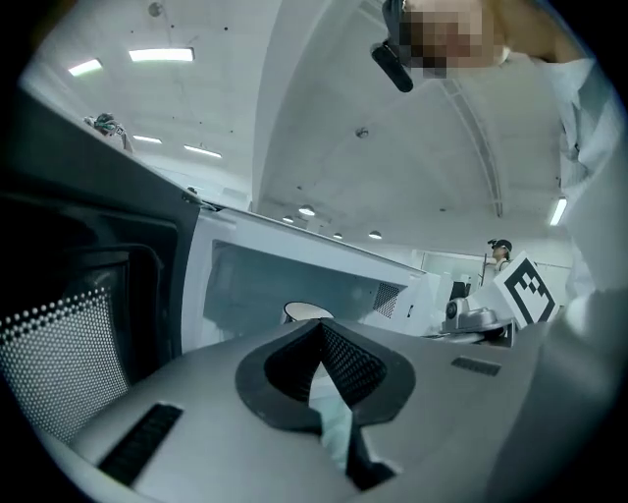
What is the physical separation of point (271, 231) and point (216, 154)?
4.785 metres

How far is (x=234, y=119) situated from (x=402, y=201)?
4.976m

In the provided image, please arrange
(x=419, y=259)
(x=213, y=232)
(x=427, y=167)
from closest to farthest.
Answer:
(x=213, y=232), (x=427, y=167), (x=419, y=259)

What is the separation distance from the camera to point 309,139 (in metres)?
2.786

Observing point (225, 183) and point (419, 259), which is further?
point (419, 259)

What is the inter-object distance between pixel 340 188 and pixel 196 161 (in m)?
4.651

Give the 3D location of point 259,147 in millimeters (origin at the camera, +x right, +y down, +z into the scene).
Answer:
(-730, -1309, 1672)

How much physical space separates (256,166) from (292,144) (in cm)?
139.1

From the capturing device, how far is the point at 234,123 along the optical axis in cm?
272.4

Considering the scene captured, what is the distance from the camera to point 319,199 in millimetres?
5303

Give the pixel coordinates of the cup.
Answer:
(306, 313)

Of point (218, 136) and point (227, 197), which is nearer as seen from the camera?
point (218, 136)

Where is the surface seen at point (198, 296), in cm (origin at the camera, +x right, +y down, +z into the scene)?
(-11.0, 4.7, 11.5)

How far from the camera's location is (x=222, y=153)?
3.735m

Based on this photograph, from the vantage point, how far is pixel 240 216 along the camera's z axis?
0.407 ft

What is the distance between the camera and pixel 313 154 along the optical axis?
3.209m

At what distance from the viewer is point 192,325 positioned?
110 mm

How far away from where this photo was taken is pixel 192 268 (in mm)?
110
